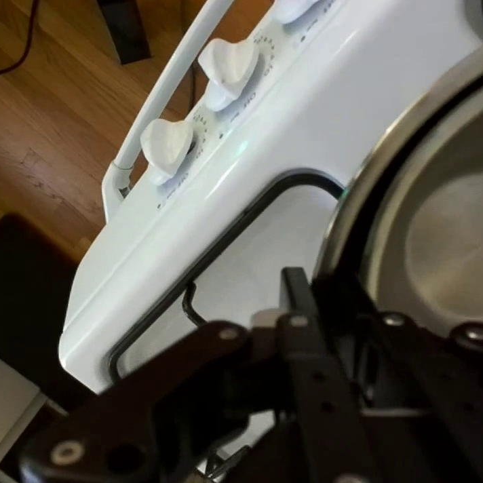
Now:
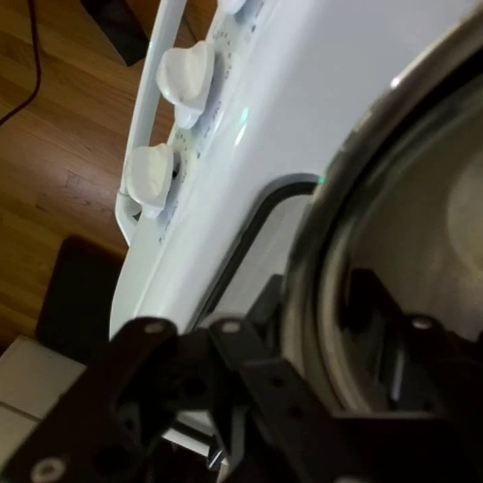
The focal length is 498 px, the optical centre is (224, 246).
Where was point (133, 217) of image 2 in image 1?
[119, 190]
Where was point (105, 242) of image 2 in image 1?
[45, 227]
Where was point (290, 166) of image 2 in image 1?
[308, 160]
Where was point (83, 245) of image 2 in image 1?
[21, 225]
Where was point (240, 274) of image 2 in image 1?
[231, 249]
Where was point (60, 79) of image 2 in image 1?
[47, 57]
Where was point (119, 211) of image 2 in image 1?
[106, 184]
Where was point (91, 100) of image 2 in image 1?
[74, 86]
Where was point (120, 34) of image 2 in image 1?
[118, 33]
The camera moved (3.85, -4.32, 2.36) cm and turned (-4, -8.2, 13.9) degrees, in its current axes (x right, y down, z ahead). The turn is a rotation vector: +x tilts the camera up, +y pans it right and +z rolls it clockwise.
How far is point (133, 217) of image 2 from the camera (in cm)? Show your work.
In image 1: (119, 190)
Lens distortion: small
Without the rotation = (119, 190) rotated by (4, 8.2, -13.9) degrees = (176, 174)
Shift in x = 176 - 133 = 43 px
Pixels from centre = 176 - 224 = -48 px
Depth = (focal length · move right - pixels from centre · move ahead) / shift = (498 · 3.85 - (-48) · 2.36) / 43 = (1917.3 - (-113.28)) / 43 = 2030.58 / 43 = 47.2 cm
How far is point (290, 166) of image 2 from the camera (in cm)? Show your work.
In image 1: (308, 160)
Lens distortion: small
Without the rotation = (308, 160) rotated by (4, 8.2, -13.9) degrees = (356, 93)
Shift in y = 93 - 166 = -73 px
Pixels from centre = 93 - 246 = -153 px
Depth = (focal length · move down - pixels from centre · move ahead) / shift = (498 · (-4.32) - (-153) · 2.36) / (-73) = (-2151.36 - (-361.08)) / (-73) = -1790.28 / (-73) = 24.5 cm
